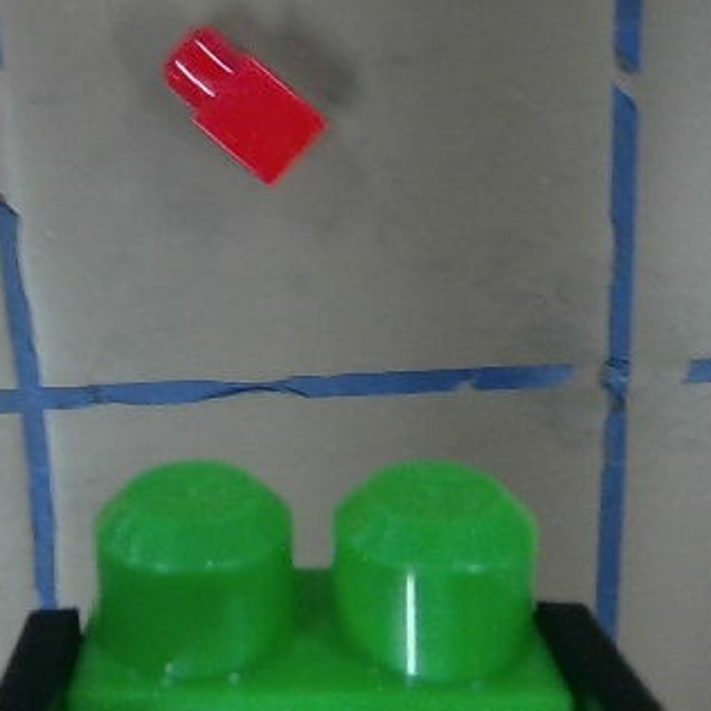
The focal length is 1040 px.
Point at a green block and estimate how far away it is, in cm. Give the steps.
Position in the image: (385, 682)
Endpoints: (86, 640), (541, 640)
Apparent size = 541 - 86 = 455 px
Actual size: about 6.0 cm
Distance = focal length * actual size / apparent size = 1040 * 6.0 / 455 = 13.7 cm
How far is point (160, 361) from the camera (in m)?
0.42
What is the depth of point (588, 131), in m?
0.39
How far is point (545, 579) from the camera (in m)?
0.44
